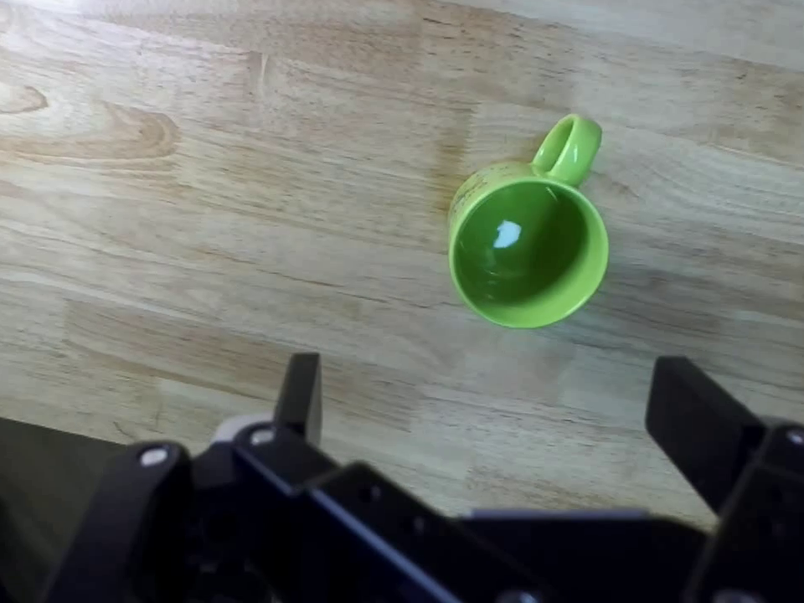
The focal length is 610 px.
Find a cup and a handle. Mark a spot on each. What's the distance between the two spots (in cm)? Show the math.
Cup: at (528, 237), depth ~ 42.2 cm
Handle: at (561, 162), depth ~ 33.3 cm
Offset in the image plane ~ 3.1 cm
Depth offset = 42.2 - 33.3 = 8.9 cm
Total distance = sqrt(offset in the image plane**2 + depth offset**2) = sqrt(3.1**2 + 8.9**2) = 9.4 cm
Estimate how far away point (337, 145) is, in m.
0.42
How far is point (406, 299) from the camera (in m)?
0.45
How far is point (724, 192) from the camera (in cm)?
40.6
